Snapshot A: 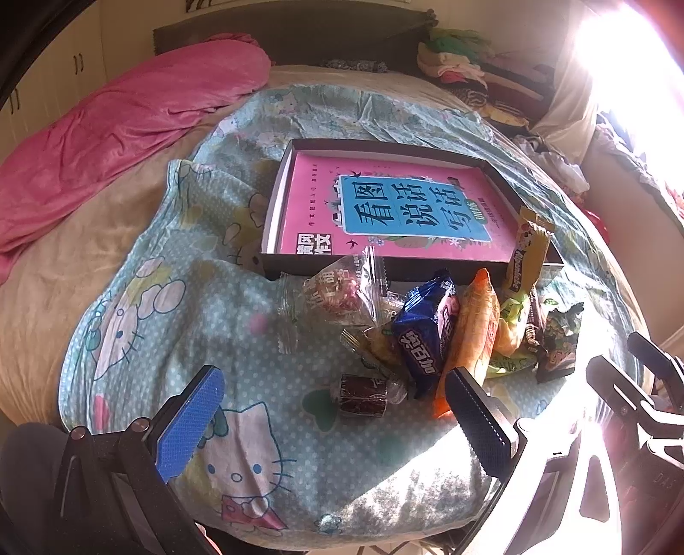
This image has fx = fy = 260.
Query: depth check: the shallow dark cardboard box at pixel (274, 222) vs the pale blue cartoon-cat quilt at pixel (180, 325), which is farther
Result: The shallow dark cardboard box
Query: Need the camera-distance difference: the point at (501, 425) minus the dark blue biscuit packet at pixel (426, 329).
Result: About -8.6 centimeters
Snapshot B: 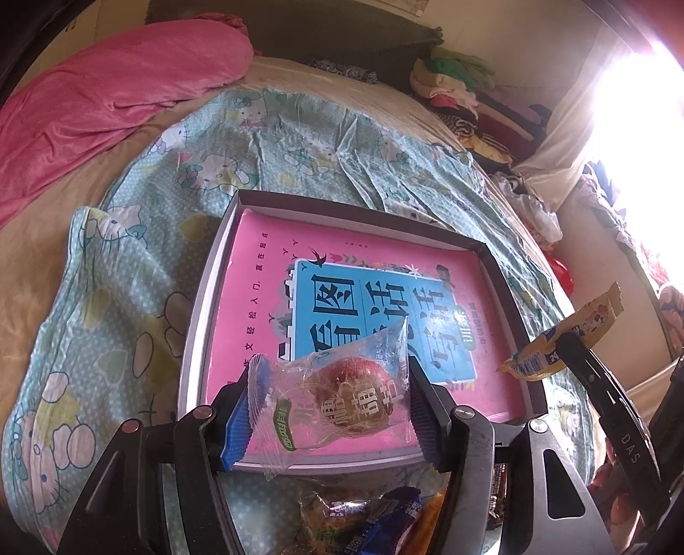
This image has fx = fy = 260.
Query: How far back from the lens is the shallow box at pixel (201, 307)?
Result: About 16.1 centimeters
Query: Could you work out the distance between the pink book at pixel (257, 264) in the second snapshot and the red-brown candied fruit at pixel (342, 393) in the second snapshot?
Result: About 15.5 centimeters
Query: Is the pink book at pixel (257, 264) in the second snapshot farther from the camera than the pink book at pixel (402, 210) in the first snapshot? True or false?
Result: False
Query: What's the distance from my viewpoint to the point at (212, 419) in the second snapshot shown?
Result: About 7.1 centimeters
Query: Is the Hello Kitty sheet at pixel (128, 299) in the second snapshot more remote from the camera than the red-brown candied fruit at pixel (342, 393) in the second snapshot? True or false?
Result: True
